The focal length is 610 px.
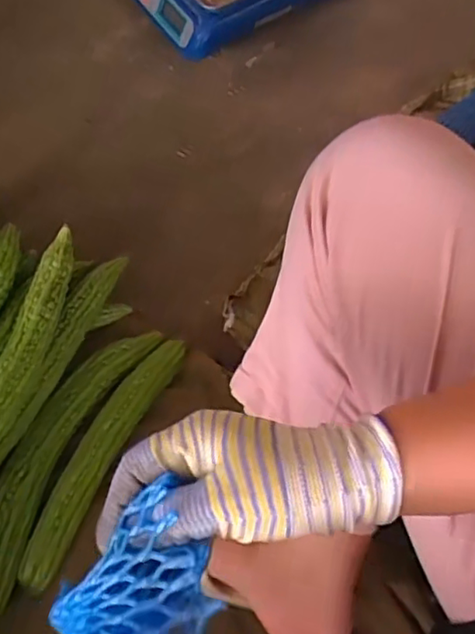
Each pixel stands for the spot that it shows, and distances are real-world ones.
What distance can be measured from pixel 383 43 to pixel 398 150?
0.754 m

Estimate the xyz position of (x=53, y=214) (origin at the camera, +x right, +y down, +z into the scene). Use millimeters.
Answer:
(-245, -136, 792)

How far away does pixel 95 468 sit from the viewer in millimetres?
627

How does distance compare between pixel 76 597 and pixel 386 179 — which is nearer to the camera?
pixel 76 597

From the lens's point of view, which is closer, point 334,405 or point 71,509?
point 334,405

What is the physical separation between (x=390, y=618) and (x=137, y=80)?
2.430 ft

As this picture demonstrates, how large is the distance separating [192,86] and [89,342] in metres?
0.408

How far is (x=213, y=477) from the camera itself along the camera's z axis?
0.974ft

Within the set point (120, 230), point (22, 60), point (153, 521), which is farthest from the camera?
point (22, 60)

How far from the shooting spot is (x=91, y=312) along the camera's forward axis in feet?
2.188

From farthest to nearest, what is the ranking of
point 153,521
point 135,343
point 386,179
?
point 135,343 → point 386,179 → point 153,521

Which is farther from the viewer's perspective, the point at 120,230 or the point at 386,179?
the point at 120,230

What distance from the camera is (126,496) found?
1.029 feet

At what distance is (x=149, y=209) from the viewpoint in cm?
79.0

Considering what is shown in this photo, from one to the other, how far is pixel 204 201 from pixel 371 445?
1.734 ft

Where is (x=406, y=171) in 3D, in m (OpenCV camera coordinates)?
(0.109, -0.095, 0.401)

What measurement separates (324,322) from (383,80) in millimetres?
548

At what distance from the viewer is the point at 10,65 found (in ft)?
2.931

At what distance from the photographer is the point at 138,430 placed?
2.228 ft

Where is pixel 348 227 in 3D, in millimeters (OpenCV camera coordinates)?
(74, -61, 414)

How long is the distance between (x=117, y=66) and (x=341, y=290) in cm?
61.8

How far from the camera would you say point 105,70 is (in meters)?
0.882

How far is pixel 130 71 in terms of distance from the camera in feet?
2.858
